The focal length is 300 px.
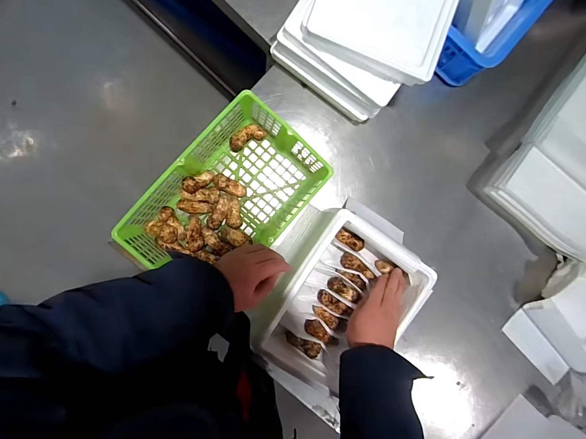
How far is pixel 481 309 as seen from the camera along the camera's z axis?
70.2cm

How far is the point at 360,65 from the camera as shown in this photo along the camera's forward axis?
0.562 meters

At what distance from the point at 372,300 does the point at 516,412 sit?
1.818ft

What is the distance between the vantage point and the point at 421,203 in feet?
2.213

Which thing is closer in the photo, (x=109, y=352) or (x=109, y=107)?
(x=109, y=352)

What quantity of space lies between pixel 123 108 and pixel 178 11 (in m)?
0.512

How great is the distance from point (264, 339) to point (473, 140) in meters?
0.632

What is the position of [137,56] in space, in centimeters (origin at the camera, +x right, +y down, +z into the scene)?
(-72.8, -76.5, 140.9)

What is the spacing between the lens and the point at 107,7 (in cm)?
136.5

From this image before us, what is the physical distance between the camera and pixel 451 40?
61.7 centimetres

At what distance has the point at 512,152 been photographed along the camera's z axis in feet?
2.298

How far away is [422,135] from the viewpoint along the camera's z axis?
2.206 feet

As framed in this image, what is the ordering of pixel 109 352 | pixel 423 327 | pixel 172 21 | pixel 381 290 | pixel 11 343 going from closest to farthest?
pixel 11 343
pixel 109 352
pixel 381 290
pixel 423 327
pixel 172 21

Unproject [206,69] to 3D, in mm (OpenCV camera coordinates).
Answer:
(-413, -715, 1432)

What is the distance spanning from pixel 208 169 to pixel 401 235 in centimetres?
43.9

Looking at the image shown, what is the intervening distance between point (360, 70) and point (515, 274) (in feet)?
1.908

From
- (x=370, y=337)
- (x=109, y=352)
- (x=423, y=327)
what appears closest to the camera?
(x=109, y=352)

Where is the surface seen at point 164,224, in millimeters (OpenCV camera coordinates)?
(-246, 9, 575)

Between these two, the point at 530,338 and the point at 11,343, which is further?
the point at 530,338

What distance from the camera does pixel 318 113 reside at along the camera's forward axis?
646 mm

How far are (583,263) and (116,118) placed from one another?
1764mm

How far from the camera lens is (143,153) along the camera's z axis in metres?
1.499
